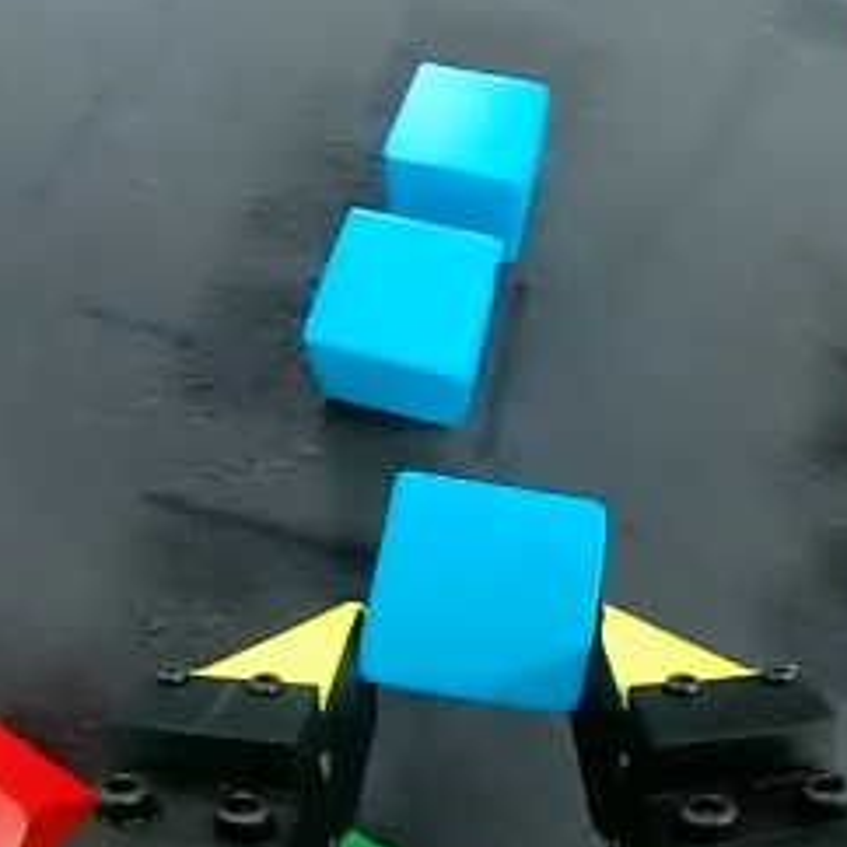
**Of the blue cube at <488, 572> and the small sky-blue solid cube at <404, 302>, which lies nearer to the camera?**
blue cube

**In the real world, how wide is the blue cube at <488, 572>, in centimetres? Just the number.**
3.1

**Can you estimate how far the small sky-blue solid cube at <404, 302> is from the blue cube at <488, 572>, in centimetres? Just the number.**
5.5

